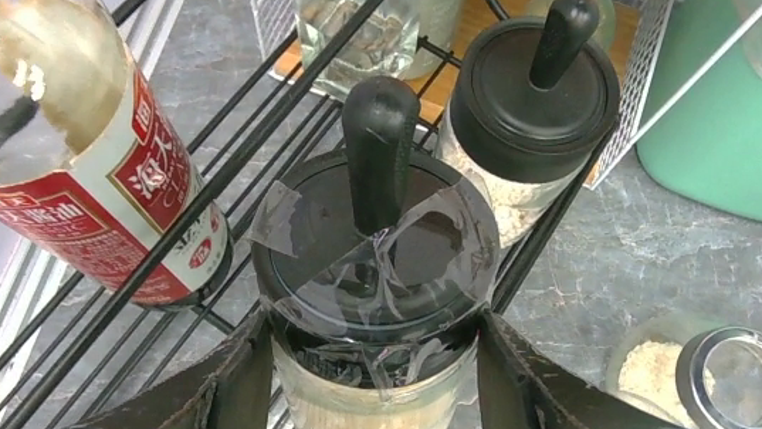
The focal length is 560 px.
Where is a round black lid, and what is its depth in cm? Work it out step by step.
Position in the image: (535, 94)
Edge pixels: (456, 133), (610, 65)
Apparent size = √((610 − 456)² + (133 − 65)²) = 168 px
Real size ≈ 6.4 cm
Depth = focal length × real size / apparent size = 560 × 6.4 / 168 = 21.3 cm
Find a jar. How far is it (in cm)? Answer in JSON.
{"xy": [721, 381], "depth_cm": 32.8}
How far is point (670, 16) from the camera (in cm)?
43.7
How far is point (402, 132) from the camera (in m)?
0.09
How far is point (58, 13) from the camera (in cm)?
13.1
